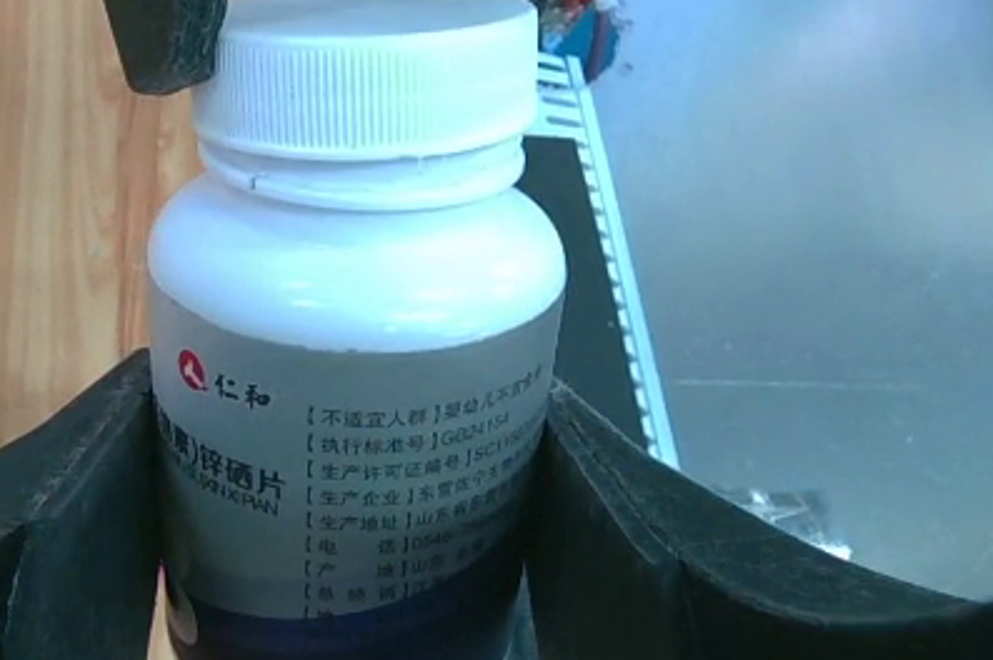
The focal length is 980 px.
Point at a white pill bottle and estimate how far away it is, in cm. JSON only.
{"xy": [356, 271], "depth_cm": 9.7}
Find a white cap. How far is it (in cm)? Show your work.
Position in the image: (328, 71)
Endpoints: (216, 72), (534, 72)
Size in pixels = 534 - 216 = 318 px
True size ~ 3.2 cm
Distance from the camera = focal length * true size / size in pixels = 980 * 3.2 / 318 = 9.9 cm
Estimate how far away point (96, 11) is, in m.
0.366
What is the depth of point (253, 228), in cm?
10.0
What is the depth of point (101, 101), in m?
0.346
